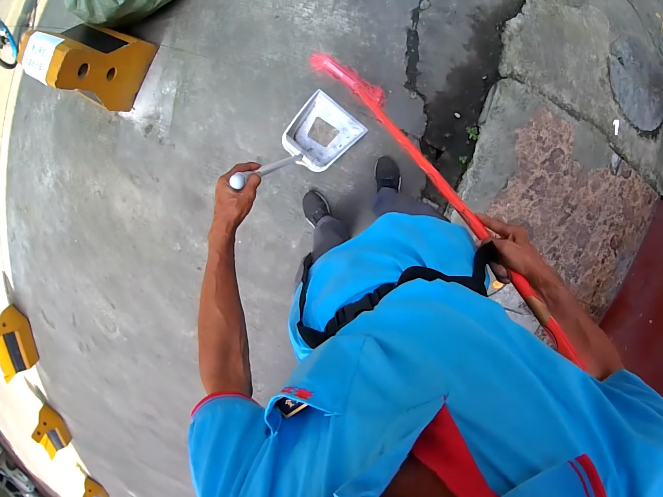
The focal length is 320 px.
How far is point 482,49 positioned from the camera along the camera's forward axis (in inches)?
41.69

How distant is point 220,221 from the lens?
0.483 m

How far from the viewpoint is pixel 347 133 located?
1.226 m

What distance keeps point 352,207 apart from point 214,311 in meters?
0.950

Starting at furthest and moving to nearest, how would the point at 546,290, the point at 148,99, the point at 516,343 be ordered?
1. the point at 148,99
2. the point at 546,290
3. the point at 516,343

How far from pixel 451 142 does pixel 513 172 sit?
11.42 inches

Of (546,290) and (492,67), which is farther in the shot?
(492,67)

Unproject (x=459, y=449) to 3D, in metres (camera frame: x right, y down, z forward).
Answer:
(0.071, 0.123, 0.154)

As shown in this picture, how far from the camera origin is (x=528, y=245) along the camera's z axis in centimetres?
41.6

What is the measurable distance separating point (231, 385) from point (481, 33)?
1.482 metres

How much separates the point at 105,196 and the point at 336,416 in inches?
67.25

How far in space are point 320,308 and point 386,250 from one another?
0.429ft

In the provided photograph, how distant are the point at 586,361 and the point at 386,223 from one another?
1.285ft

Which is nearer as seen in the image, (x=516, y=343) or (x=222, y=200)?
(x=516, y=343)

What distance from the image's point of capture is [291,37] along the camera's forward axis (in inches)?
43.25

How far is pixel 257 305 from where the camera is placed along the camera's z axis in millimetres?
1528

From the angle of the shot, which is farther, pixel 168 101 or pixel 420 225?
pixel 168 101

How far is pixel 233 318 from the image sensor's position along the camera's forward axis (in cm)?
43.6

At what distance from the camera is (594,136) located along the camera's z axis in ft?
3.426

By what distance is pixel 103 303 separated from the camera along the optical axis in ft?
5.248

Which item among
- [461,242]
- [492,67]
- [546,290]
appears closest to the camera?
[546,290]

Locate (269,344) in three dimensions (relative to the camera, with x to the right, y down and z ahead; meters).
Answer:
(-0.317, 0.474, 1.531)

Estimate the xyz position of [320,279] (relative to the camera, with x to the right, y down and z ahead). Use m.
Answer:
(-0.018, 0.050, 0.515)
